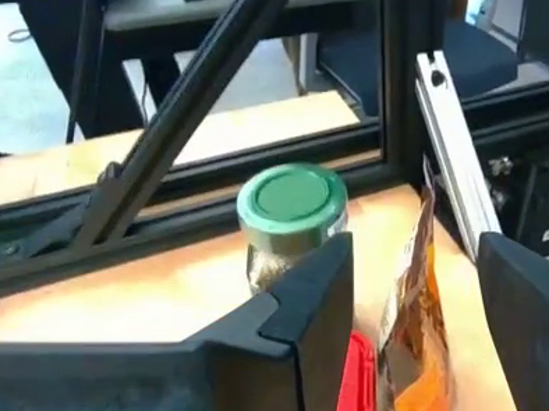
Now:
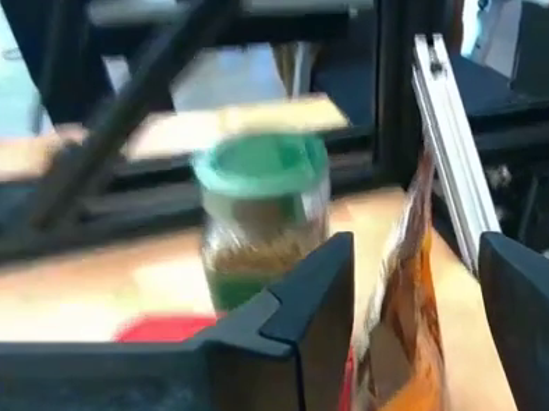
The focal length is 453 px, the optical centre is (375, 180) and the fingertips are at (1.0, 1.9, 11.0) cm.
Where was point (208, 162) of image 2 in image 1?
[249, 202]
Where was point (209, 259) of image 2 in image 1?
[254, 280]
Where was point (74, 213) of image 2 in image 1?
[124, 226]
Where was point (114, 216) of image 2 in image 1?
[158, 223]
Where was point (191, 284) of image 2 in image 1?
[227, 288]
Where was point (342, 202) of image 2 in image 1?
[354, 200]
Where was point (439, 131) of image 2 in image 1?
[441, 135]
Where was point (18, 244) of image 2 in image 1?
[77, 256]
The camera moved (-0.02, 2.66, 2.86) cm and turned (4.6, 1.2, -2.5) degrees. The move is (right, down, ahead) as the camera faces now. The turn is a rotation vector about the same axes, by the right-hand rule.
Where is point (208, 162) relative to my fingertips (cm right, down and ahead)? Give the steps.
Match in image 1: (249, 202)
Lens distortion: small
Without the rotation = (249, 202) rotated by (-4.6, -1.2, 2.5) degrees = (236, 233)
Disparity in y = 233 - 162 = 71 px
Pixels from centre = 233 - 180 = 53 px
Depth = (focal length * move down - pixels from centre * move ahead) / disparity = (453 * 2.66 - 53 * 2.86) / 71 = (1204.98 - 151.58) / 71 = 1053.4 / 71 = 14.8 cm
Right of the camera = (x - centre x) * depth / focal length = (208 - 375) * 14.8 / 453 = -5.5 cm
Down from the camera = (y - centre y) * depth / focal length = (162 - 180) * 14.8 / 453 = -0.6 cm
From the fingertips = (right, down, depth) - fingertips = (-5.5, -0.6, 14.8) - (1.0, 1.9, 11.0) = (-6.5, -2.5, 3.8) cm
Would closing now pinch that exact spot? no
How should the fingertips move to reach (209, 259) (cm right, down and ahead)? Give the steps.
Match in image 1: (254, 280)
Lens distortion: small
Without the rotation = (254, 280) rotated by (-4.6, -1.2, 2.5) degrees = (236, 314)
Disparity in y = 314 - 259 = 55 px
Pixels from centre = 314 - 180 = 134 px
Depth = (focal length * move down - pixels from centre * move ahead) / disparity = (453 * 2.66 - 134 * 2.86) / 55 = (1204.98 - 383.24) / 55 = 821.74 / 55 = 14.9 cm
Right of the camera = (x - centre x) * depth / focal length = (209 - 375) * 14.9 / 453 = -5.5 cm
Down from the camera = (y - centre y) * depth / focal length = (259 - 180) * 14.9 / 453 = 2.6 cm
From the fingertips = (right, down, depth) - fingertips = (-5.5, 2.6, 14.9) - (1.0, 1.9, 11.0) = (-6.5, 0.7, 3.9) cm
Would closing now pinch that exact spot? no
